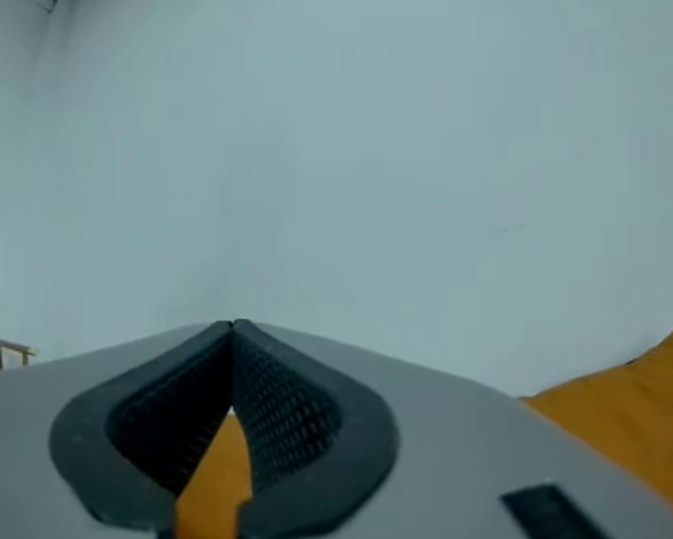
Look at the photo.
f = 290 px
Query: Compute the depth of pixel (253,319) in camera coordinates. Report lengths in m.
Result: about 0.679 meters
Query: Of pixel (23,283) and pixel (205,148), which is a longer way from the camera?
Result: pixel (23,283)
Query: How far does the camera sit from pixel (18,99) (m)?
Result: about 0.606 meters
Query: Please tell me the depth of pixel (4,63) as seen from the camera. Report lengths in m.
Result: about 0.480 meters
